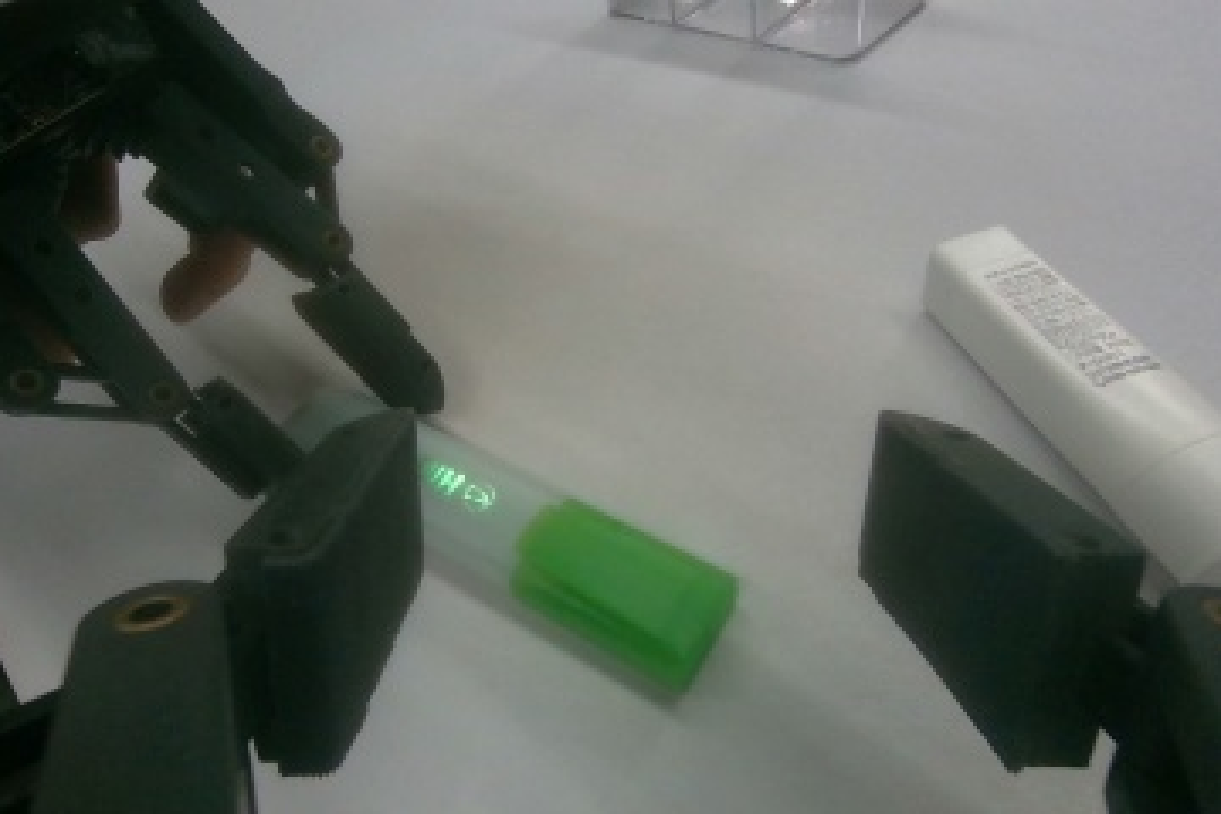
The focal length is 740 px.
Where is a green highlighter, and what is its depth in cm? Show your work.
Location: (608, 581)
Edges: (532, 604), (582, 504)
Apparent span = sqrt((582 - 532)**2 + (604 - 504)**2) = 112 px
Actual span ~ 2.2 cm
Depth = focal length * actual span / apparent span = 740 * 2.2 / 112 = 14.5 cm
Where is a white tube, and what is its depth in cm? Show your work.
Location: (1192, 483)
Edges: (1078, 470), (1166, 367)
Apparent span = sqrt((1166 - 1078)**2 + (470 - 367)**2) = 135 px
Actual span ~ 2.4 cm
Depth = focal length * actual span / apparent span = 740 * 2.4 / 135 = 13.2 cm
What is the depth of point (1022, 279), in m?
0.160
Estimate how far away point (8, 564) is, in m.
0.195
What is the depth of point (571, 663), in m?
0.148
